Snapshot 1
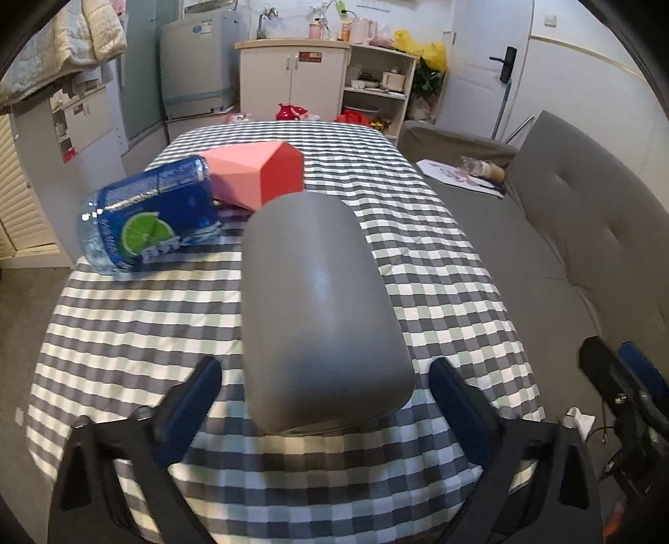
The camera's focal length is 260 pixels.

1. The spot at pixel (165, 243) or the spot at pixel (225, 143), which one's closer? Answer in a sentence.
In the depth comparison of the spot at pixel (225, 143) and the spot at pixel (165, 243), the closer one is the spot at pixel (165, 243).
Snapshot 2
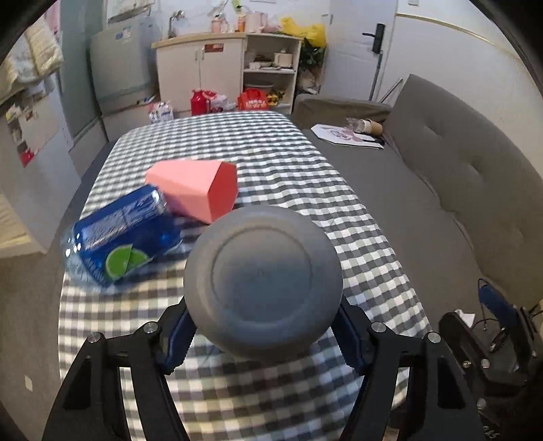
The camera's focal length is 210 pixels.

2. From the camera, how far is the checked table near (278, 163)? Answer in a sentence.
In this image, the depth of the checked table near (278, 163) is roughly 306 millimeters.
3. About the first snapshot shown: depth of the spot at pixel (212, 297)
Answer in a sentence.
The distance between the lens and the spot at pixel (212, 297) is 164 millimeters.
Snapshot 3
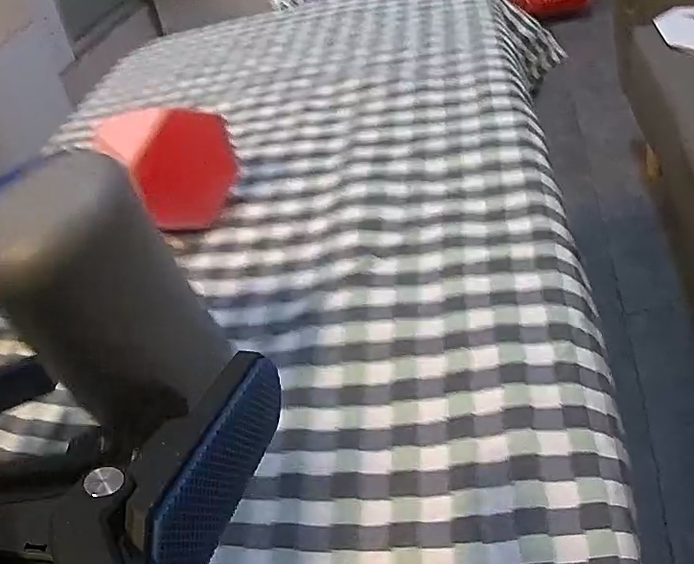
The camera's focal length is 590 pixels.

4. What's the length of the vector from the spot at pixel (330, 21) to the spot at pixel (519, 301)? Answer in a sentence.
The segment joining the spot at pixel (330, 21) and the spot at pixel (519, 301) has a length of 386 millimeters.
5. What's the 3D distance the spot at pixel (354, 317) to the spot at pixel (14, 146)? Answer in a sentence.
Measured point to point, the spot at pixel (354, 317) and the spot at pixel (14, 146) are 1455 millimeters apart.
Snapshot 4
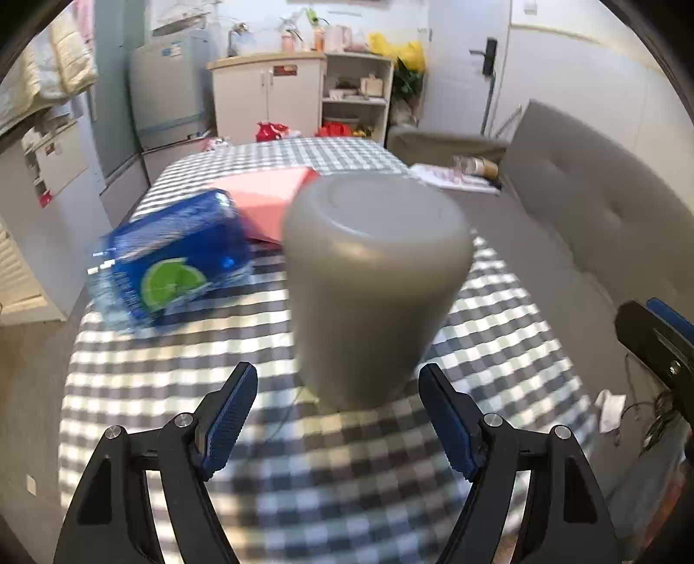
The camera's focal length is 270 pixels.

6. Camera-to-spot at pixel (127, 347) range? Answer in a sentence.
The depth of the spot at pixel (127, 347) is 146 millimeters.
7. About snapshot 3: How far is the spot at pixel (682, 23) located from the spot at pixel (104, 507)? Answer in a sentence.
distance from the spot at pixel (682, 23) to the spot at pixel (104, 507) is roughly 1004 millimeters
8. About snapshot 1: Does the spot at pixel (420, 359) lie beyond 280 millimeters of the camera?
Nope
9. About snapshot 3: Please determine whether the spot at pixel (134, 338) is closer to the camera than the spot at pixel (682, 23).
Yep
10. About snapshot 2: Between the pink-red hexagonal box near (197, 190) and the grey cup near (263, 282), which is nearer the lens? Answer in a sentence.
In the comparison between the grey cup near (263, 282) and the pink-red hexagonal box near (197, 190), the closer to the camera is the grey cup.
